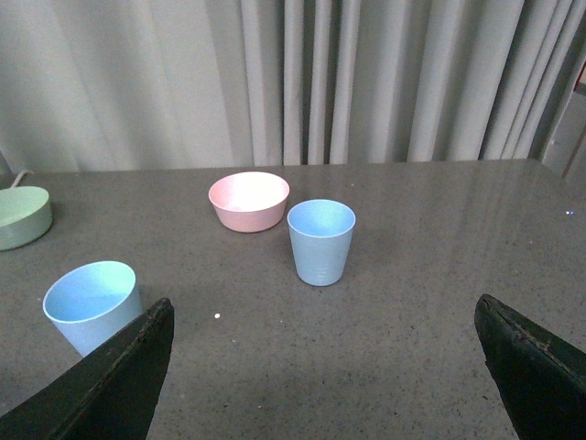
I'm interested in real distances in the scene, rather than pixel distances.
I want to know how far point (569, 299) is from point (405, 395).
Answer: 0.244 metres
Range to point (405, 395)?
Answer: 0.319 metres
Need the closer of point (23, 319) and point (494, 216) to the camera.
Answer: point (23, 319)
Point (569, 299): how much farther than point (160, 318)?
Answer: 0.323 metres
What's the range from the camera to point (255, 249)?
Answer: 0.499 metres
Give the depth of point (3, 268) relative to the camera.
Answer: 0.476 metres
